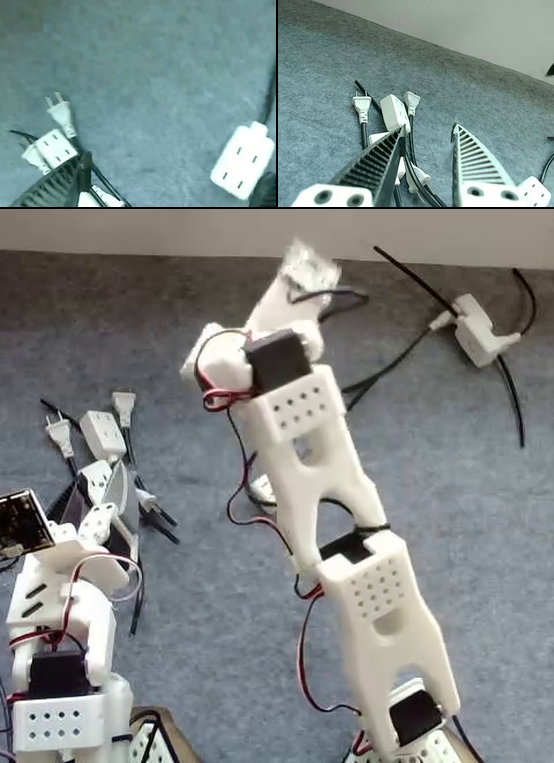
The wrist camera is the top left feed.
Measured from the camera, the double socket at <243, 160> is 21.7 centimeters away.
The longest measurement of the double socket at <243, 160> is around 6.5 centimeters.
